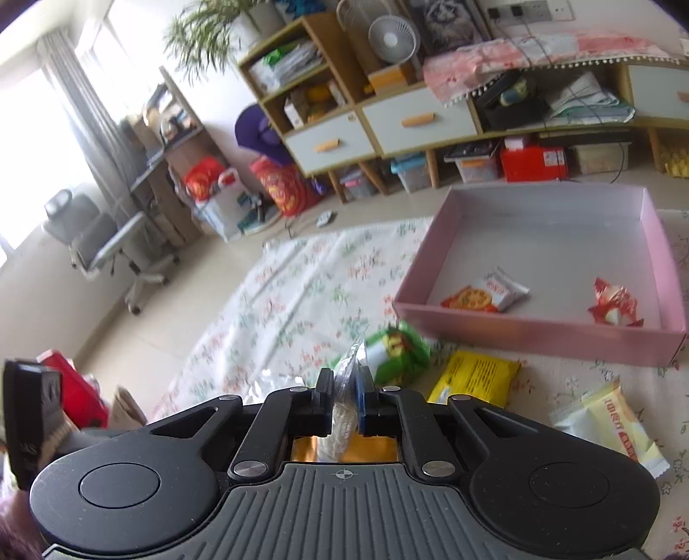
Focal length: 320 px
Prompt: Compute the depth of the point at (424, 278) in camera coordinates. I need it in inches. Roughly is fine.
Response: Depth: 12 in.

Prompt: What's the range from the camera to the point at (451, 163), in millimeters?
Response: The depth is 1081 mm.

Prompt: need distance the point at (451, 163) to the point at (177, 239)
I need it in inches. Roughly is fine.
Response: Around 86 in.

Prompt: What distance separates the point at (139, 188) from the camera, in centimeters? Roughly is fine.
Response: Roughly 212 cm from the viewpoint.

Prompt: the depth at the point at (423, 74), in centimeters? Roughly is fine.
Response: About 82 cm from the camera.

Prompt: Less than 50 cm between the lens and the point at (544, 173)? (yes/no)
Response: No.

